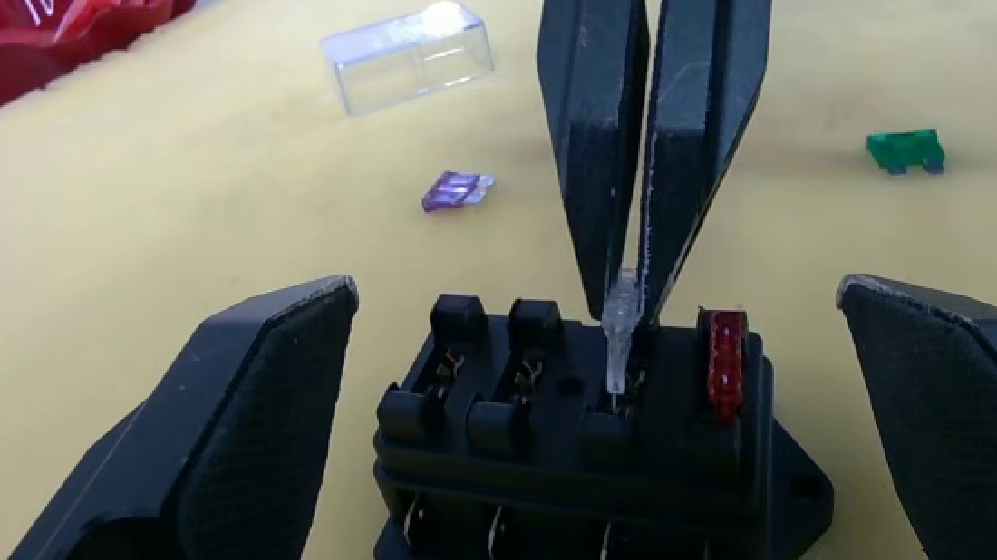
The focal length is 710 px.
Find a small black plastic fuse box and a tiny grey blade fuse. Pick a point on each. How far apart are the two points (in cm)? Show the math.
Small black plastic fuse box: pixel (575, 488), depth: about 10.8 cm
Tiny grey blade fuse: pixel (624, 337), depth: about 11.9 cm
Gap across the image: about 2.3 cm
Depth gap = 11.9 - 10.8 = 1.1 cm
Total distance = sqrt(gap across the image^2 + depth gap^2) = sqrt(2.3^2 + 1.1^2) = 2.5 cm
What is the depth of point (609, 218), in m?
0.12
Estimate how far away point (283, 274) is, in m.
0.21
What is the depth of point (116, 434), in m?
0.06
